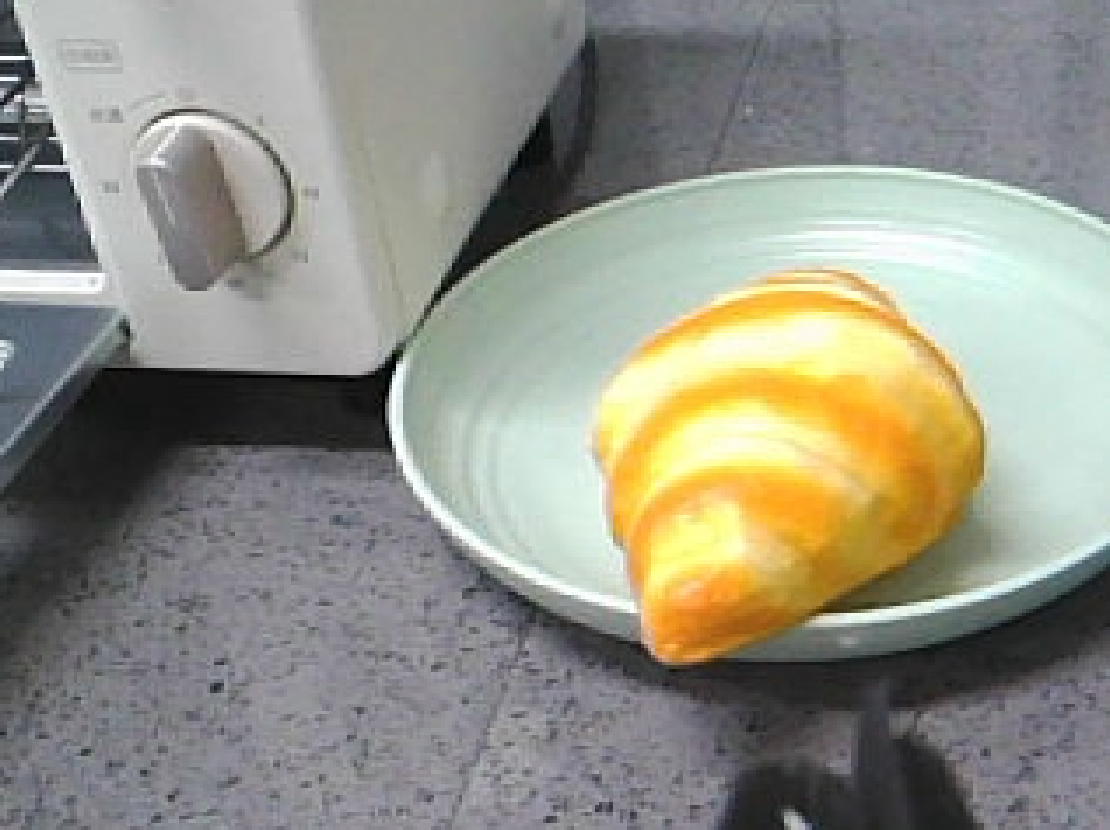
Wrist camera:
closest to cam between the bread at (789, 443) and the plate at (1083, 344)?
It's the bread.
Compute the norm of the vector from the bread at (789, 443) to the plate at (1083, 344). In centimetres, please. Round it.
Roughly 14 centimetres.
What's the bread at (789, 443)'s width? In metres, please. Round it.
Around 0.08 metres across.
